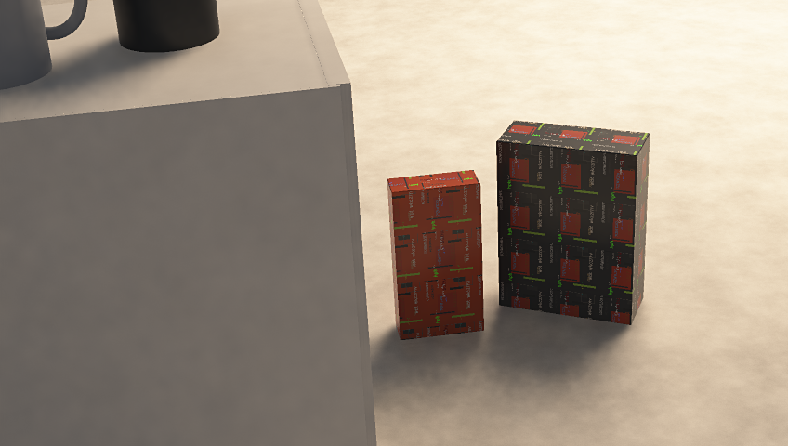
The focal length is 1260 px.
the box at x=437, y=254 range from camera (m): 1.38
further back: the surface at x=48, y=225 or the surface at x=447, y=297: surface at x=447, y=297
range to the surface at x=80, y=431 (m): 0.98
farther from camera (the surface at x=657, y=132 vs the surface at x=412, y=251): surface at x=657, y=132
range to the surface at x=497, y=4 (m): 2.59
